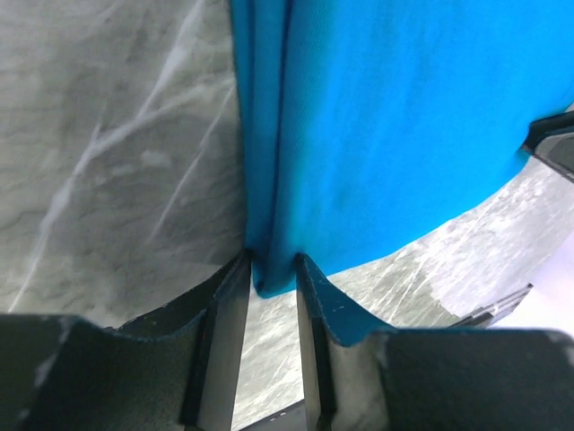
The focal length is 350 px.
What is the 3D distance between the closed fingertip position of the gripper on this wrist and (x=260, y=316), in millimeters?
51

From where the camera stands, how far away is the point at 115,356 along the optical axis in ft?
0.137

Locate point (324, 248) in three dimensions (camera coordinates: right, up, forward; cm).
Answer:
(1.8, -1.4, 16.8)

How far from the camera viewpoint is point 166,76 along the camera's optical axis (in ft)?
0.303

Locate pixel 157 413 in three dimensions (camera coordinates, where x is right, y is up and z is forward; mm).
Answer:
(-21, -31, 56)

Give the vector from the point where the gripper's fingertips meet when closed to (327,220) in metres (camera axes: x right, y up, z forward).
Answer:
(0.025, 0.017, 0.008)

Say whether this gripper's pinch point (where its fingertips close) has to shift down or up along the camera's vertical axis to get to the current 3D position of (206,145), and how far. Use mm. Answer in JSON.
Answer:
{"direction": "up", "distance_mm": 41}

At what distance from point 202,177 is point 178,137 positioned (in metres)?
0.017

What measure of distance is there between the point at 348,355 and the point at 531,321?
849 mm

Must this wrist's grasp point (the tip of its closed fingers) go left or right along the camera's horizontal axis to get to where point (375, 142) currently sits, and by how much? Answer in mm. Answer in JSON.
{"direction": "right", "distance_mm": 43}

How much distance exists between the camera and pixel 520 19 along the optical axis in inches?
6.01

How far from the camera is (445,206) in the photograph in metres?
0.217

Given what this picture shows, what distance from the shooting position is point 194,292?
0.097 meters

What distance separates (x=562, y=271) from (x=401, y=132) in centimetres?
70.5

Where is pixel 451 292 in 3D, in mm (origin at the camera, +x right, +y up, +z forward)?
(179, -80, 376)

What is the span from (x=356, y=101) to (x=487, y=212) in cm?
22.6

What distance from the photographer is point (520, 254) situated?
47.1cm

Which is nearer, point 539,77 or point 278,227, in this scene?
point 278,227

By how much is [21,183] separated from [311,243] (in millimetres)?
107

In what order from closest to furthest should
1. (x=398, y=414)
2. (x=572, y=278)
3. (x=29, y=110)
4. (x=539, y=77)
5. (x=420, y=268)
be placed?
(x=398, y=414) < (x=29, y=110) < (x=539, y=77) < (x=420, y=268) < (x=572, y=278)

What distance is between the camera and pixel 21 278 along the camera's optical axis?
10.1cm

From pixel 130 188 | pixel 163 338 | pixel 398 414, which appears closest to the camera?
pixel 398 414

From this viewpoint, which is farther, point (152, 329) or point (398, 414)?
point (152, 329)

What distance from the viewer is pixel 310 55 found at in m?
0.103

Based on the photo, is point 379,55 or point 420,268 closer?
point 379,55

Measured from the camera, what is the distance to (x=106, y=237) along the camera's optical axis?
0.109m

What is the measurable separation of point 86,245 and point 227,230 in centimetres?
4.9
